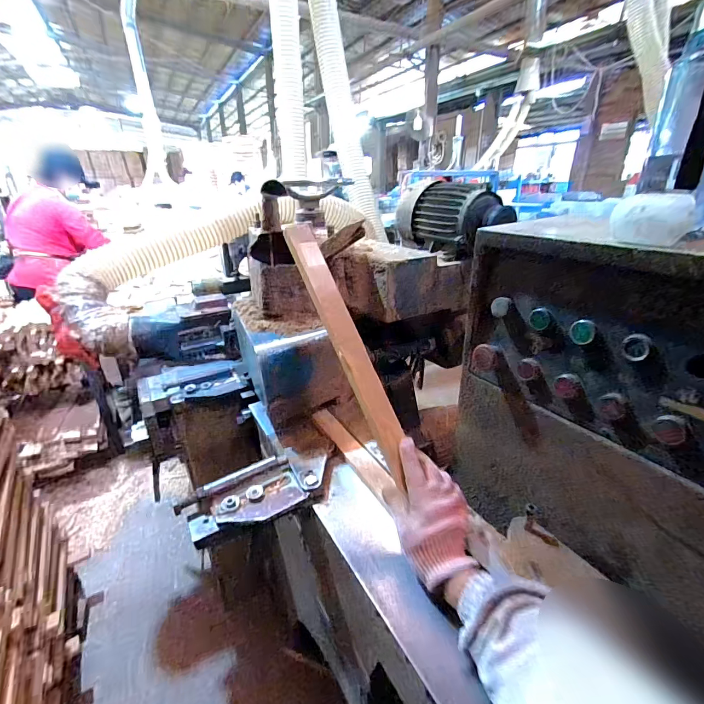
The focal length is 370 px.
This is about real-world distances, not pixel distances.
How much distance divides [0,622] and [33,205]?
1.971 metres

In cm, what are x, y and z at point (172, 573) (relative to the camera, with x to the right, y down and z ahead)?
(-66.2, 81.8, 135.7)

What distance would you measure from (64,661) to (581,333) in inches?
54.89

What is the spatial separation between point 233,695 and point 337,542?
885mm

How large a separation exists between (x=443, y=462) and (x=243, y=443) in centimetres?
62.1

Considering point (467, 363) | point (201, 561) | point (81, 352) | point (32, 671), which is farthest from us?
point (201, 561)

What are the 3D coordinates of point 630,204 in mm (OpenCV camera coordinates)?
(279, -148, 369)

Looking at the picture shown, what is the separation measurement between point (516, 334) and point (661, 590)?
0.339 m

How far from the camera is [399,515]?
0.499 metres

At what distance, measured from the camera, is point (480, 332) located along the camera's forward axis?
0.564 meters

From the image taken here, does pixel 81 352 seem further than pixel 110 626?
No

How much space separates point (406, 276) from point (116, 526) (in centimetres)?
157.8

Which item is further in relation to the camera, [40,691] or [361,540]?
[40,691]

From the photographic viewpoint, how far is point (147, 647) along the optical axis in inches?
45.16

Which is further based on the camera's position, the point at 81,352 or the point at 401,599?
the point at 81,352

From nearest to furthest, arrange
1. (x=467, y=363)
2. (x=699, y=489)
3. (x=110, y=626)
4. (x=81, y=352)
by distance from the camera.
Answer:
(x=699, y=489) < (x=467, y=363) < (x=81, y=352) < (x=110, y=626)

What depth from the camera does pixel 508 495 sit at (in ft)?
1.938

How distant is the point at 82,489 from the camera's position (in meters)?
1.742

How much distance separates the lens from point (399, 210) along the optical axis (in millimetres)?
996

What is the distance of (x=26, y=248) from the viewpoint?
191.0 cm

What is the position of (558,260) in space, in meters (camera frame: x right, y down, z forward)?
(0.245, -0.109, 0.439)

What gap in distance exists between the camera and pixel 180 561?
1.399m

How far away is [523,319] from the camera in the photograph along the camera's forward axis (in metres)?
0.499
